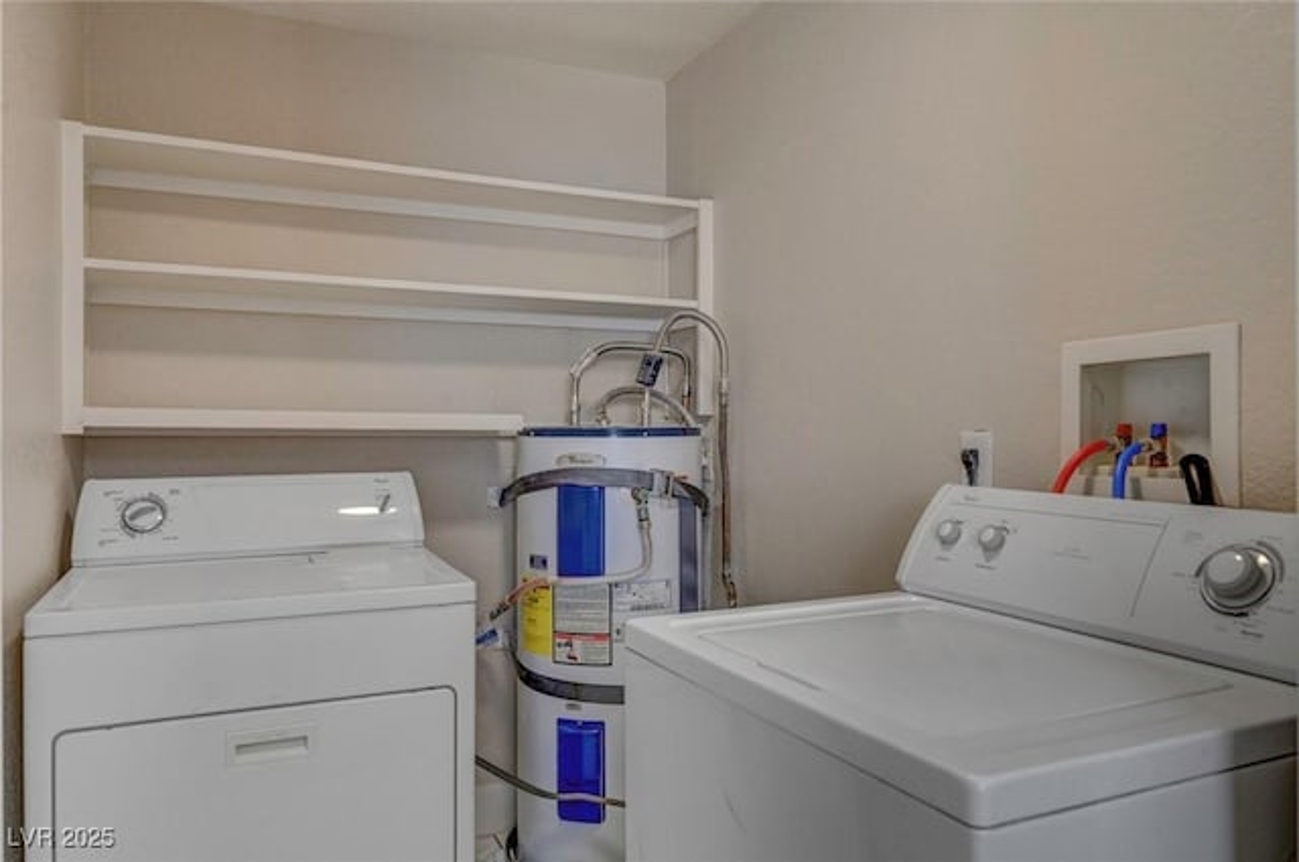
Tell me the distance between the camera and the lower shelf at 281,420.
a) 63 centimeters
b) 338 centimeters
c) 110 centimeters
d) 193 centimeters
d) 193 centimeters

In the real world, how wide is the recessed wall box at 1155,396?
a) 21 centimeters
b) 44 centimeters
a) 21 centimeters

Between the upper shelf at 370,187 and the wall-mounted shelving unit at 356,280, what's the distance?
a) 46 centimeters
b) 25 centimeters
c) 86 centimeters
b) 25 centimeters

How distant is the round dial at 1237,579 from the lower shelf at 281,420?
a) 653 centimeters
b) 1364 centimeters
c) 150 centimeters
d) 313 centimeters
c) 150 centimeters

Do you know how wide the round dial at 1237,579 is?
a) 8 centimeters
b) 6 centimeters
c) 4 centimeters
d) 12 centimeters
a) 8 centimeters

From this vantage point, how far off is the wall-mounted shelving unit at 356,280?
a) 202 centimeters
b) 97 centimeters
a) 202 centimeters

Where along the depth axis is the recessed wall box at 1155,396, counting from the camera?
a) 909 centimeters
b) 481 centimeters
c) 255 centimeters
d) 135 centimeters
d) 135 centimeters

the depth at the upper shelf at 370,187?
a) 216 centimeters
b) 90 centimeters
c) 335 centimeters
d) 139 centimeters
a) 216 centimeters

